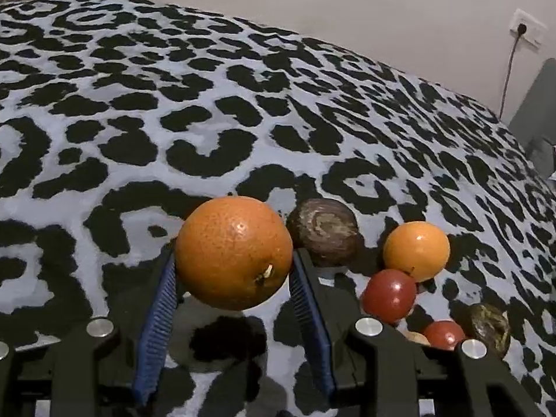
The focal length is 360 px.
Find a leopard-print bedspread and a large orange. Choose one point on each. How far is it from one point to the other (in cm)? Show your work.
Leopard-print bedspread: at (16, 173), depth: about 17.4 cm
Large orange: at (232, 244), depth: about 10.6 cm
Difference across the image: about 12.3 cm
Depth difference = 17.4 - 10.6 = 6.8 cm
Total distance = sqrt(difference across the image^2 + depth difference^2) = sqrt(12.3^2 + 6.8^2) = 14.1 cm
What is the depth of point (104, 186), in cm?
18.7
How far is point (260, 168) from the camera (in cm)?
22.5
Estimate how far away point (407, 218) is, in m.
0.23
